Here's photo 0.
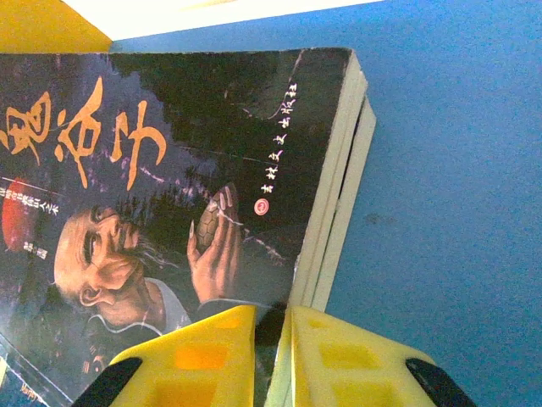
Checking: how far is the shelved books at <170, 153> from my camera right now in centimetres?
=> 12.2 centimeters
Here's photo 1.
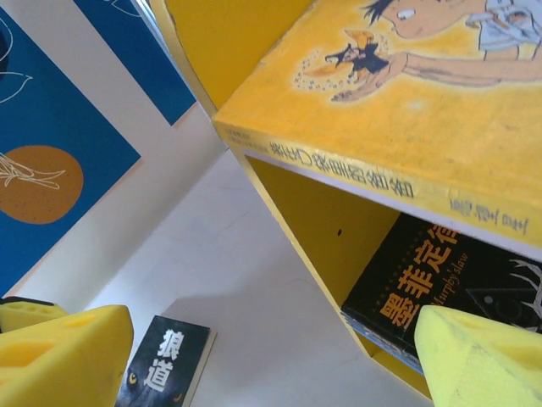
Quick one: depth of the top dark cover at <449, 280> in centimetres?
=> 29.2 centimeters
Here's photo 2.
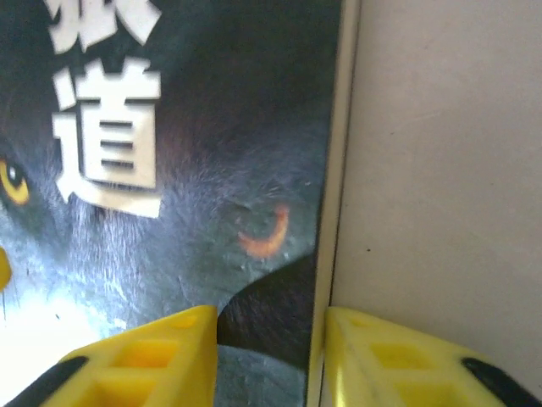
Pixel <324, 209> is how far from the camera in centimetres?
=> 7.7 centimeters
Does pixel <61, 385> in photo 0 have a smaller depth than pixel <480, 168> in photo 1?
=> nope
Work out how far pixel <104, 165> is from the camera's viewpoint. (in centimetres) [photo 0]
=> 14.1 centimeters
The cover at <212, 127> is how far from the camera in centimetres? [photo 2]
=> 8.5 centimeters
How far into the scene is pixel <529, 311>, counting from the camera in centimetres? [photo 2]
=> 7.1 centimeters
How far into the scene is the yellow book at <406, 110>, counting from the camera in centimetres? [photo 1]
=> 10.7 centimeters
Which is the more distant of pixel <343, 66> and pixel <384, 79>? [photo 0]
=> pixel <384, 79>
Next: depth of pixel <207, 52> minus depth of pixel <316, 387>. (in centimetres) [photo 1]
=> -31.4 centimeters
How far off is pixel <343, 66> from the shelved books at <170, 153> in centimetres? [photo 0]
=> 6.7 centimeters
